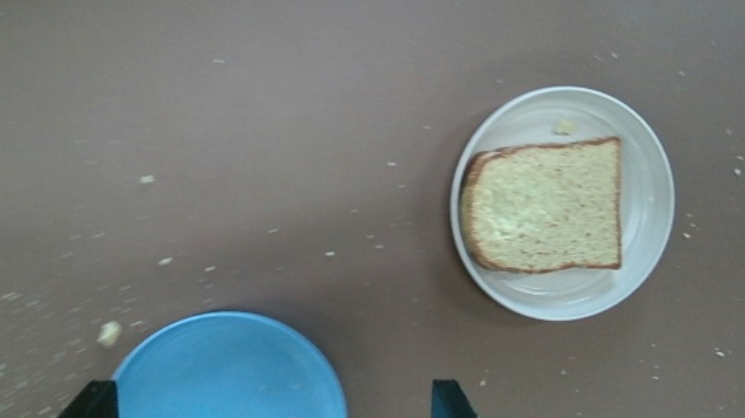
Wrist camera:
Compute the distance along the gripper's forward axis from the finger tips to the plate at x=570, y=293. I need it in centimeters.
29.4 cm
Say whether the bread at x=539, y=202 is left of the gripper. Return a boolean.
False
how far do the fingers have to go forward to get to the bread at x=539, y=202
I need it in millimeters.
286 mm
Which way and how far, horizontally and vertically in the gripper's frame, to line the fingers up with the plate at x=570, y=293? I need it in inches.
9.3 in right, then 2.1 in down
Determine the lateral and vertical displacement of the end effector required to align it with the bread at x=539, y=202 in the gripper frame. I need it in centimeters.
20.3 cm right, then 2.8 cm up
